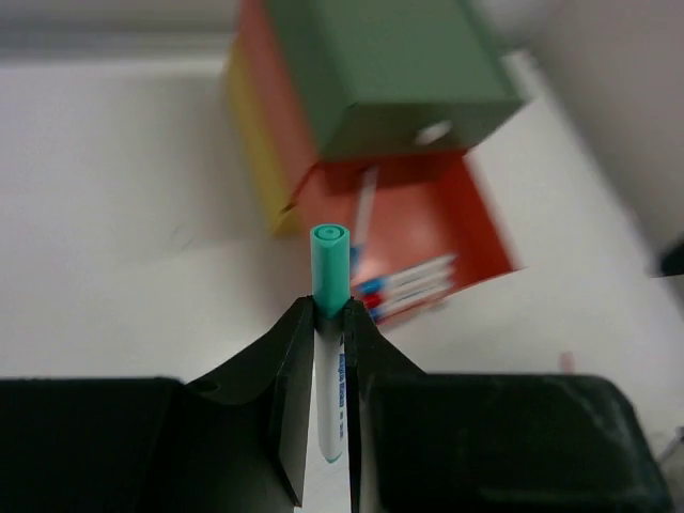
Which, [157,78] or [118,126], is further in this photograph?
[157,78]

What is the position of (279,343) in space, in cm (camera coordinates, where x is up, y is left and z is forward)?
(-2.1, 1.6, 10.0)

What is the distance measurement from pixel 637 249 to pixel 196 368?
2.515 ft

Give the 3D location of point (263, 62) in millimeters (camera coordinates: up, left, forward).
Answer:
(172, 73, 368)

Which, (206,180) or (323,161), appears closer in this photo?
(323,161)

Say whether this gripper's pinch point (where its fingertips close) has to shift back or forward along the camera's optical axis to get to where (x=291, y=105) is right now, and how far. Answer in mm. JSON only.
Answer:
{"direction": "forward", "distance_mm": 191}

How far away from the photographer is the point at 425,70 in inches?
12.68

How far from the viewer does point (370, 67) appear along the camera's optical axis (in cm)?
29.6

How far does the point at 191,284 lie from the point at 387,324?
21.6 cm

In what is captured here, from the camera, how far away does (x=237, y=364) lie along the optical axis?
87mm

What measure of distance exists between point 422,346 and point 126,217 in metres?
0.344

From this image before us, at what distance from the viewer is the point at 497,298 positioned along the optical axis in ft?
1.844

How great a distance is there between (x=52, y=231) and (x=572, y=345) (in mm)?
638

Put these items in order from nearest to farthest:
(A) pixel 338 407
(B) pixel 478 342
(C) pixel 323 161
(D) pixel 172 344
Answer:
(A) pixel 338 407
(C) pixel 323 161
(D) pixel 172 344
(B) pixel 478 342

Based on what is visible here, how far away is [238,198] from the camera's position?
46.3 cm

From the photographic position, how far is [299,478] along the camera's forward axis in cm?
10.5

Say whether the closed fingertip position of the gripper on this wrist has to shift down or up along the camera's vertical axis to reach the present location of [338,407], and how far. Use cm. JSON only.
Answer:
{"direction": "down", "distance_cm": 4.0}

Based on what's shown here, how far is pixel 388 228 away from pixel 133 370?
27.2 centimetres

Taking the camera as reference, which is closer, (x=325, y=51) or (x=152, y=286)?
(x=325, y=51)

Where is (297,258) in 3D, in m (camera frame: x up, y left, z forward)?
(-0.001, 0.054, 0.464)

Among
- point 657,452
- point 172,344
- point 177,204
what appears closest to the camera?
point 172,344

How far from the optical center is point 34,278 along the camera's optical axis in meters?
0.355

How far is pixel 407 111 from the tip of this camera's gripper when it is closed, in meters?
0.212

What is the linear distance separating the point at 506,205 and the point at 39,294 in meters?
0.595

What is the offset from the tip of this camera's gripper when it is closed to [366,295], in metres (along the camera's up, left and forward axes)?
(-0.017, -0.025, 0.243)

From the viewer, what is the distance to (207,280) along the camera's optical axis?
0.415 meters

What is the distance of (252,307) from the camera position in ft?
1.386
